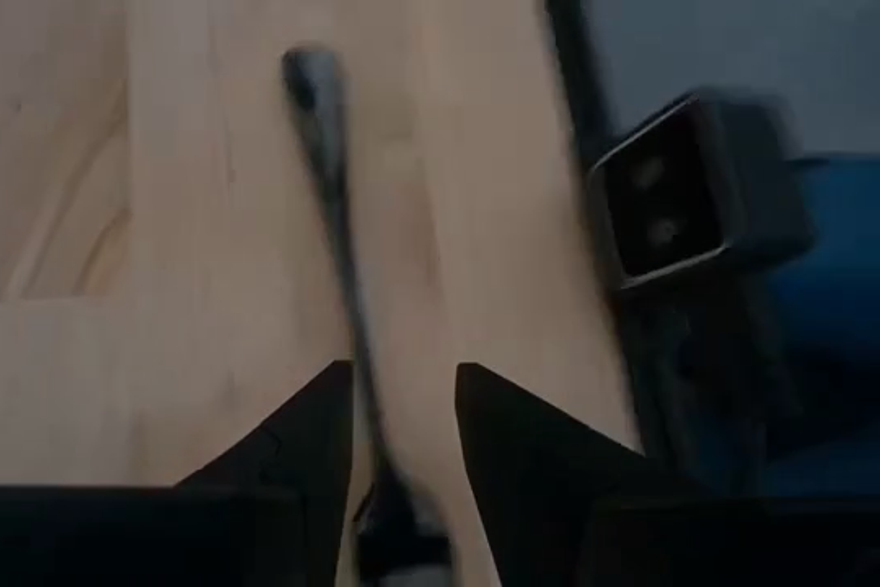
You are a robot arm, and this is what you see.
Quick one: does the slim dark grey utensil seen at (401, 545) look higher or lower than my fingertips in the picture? lower
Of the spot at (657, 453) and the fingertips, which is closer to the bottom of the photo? the spot at (657, 453)
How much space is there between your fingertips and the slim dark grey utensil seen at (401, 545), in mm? 60
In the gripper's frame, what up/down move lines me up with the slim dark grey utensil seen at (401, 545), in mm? 58 down
